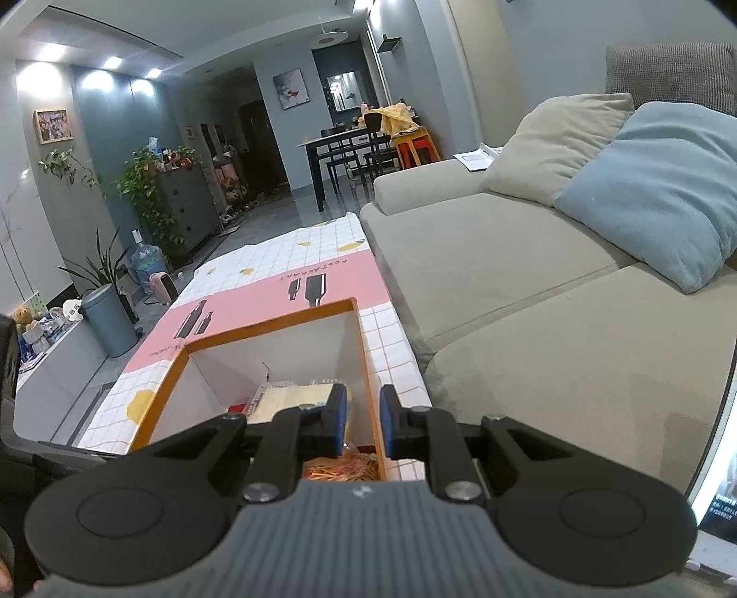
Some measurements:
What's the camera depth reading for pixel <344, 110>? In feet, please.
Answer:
15 ft.
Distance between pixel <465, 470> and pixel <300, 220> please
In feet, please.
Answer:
12 ft.
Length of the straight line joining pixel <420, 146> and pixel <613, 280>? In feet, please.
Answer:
9 ft.
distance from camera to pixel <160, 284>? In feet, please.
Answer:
7 ft.
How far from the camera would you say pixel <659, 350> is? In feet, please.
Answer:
1 ft.
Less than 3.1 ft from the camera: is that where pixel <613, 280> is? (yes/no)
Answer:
Yes.
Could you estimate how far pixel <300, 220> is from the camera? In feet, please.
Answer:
11 ft.
